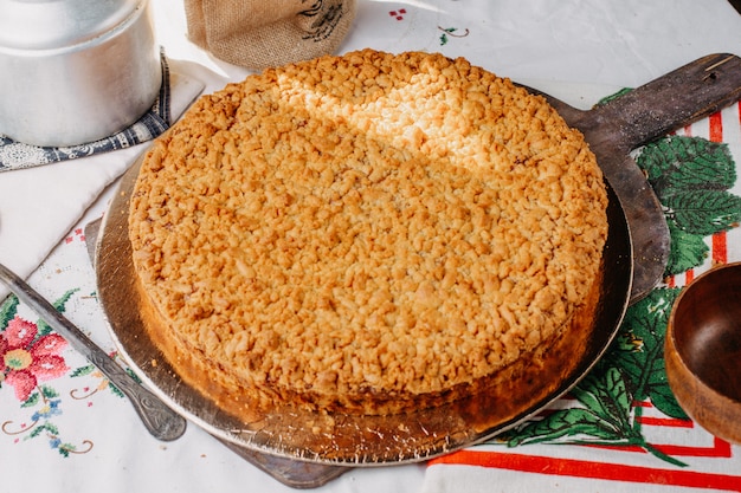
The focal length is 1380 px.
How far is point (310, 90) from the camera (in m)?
0.85
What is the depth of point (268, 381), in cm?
72.1
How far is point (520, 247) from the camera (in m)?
0.77
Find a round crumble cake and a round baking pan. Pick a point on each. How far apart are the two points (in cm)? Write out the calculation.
Round crumble cake: at (367, 234), depth: about 77.7 cm
Round baking pan: at (356, 429), depth: about 73.3 cm
Offset across the image: about 10.4 cm
Depth offset = 77.7 - 73.3 = 4.4 cm
Straight-line distance = sqrt(offset across the image^2 + depth offset^2) = sqrt(10.4^2 + 4.4^2) = 11.3 cm
